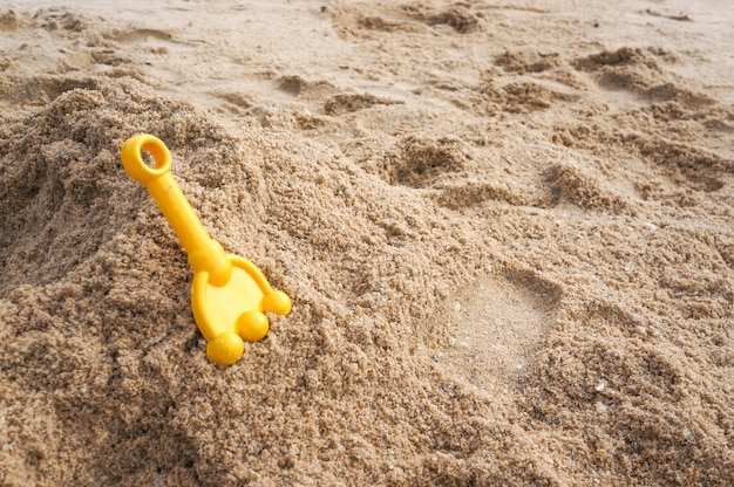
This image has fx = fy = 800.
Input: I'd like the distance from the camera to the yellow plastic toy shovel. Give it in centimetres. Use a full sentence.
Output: The distance between the lens and the yellow plastic toy shovel is 62.1 centimeters.
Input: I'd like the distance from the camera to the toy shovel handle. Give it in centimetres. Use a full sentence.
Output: The distance between the lens and the toy shovel handle is 61.2 centimeters.
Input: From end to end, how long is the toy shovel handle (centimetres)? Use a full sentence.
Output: Physically, the toy shovel handle is about 13.4 centimeters in length.
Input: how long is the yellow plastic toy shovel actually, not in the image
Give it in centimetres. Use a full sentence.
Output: In real life, the yellow plastic toy shovel is about 18.5 centimeters long.
